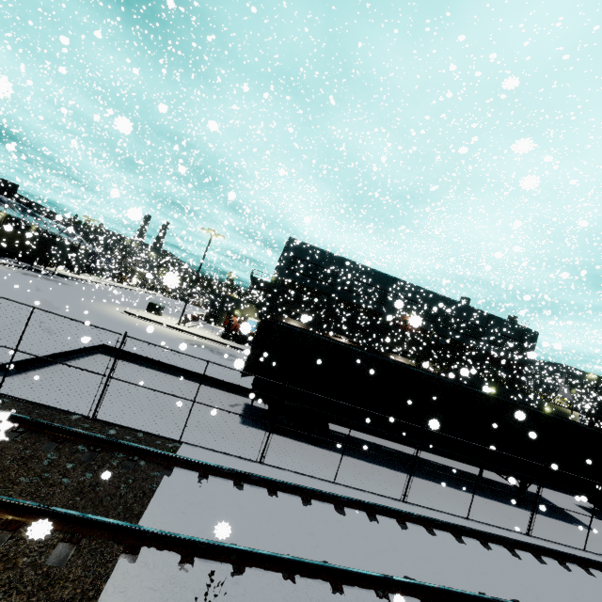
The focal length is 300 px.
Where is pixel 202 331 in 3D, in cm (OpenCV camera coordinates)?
(-1072, 333, 3281)

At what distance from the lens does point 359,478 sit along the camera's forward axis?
898 cm

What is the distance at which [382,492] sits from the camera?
8.55m

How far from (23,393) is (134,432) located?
8.42ft

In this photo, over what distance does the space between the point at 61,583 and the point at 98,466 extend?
7.42ft

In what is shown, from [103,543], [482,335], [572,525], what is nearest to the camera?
[103,543]

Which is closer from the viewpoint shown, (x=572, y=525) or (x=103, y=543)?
(x=103, y=543)

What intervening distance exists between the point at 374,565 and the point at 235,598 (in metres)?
2.65

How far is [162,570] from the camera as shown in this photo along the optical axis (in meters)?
3.82

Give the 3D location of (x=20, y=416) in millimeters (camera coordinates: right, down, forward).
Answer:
(-5331, 2188, 5715)

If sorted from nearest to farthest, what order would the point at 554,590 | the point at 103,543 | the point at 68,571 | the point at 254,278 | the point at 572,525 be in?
the point at 68,571, the point at 103,543, the point at 554,590, the point at 572,525, the point at 254,278

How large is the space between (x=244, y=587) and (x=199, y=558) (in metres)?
0.70

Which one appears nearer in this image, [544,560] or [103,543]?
[103,543]

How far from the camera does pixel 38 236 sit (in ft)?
118

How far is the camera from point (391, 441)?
1558cm

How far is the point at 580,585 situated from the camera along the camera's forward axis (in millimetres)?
6887

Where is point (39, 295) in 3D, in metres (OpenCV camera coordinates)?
(-18.74, -0.37, 21.53)

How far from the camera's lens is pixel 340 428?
14.8 m

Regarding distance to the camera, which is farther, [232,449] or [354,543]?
[232,449]

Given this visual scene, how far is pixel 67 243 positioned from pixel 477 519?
20385mm

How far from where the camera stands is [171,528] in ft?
14.8

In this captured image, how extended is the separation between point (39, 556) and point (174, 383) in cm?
981

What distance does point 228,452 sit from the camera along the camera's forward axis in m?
7.79
